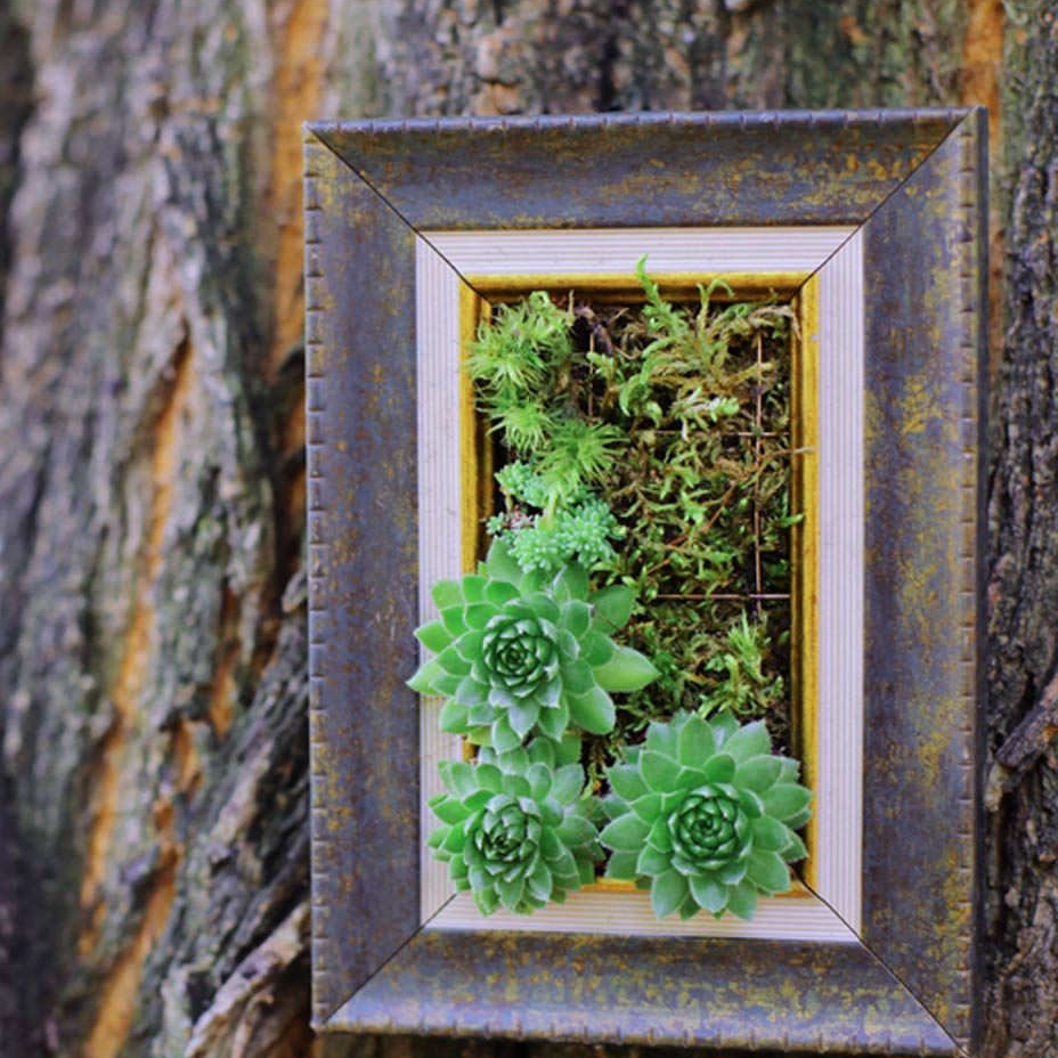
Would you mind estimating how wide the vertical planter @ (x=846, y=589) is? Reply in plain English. Best guess: 199 mm.
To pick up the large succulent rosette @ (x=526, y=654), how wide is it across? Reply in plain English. That'd be about 66 mm.
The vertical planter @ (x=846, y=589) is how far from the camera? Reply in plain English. Around 563 mm.
